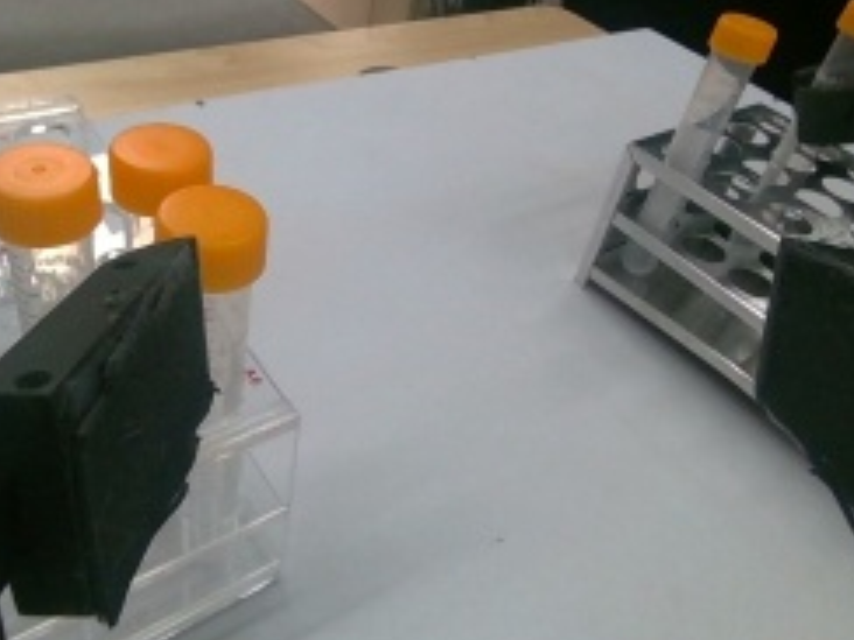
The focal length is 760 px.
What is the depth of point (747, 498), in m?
0.268
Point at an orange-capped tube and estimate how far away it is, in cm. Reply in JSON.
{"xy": [36, 183], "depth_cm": 14.0}
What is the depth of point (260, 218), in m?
0.145
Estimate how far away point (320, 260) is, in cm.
32.8
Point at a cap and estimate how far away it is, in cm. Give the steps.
Location: (162, 159)
Edge pixels: (110, 169), (211, 169)
Size in pixels = 211 - 110 = 101 px
Real size ≈ 2.0 cm
Depth = focal length * real size / size in pixels = 760 * 2.0 / 101 = 15.0 cm
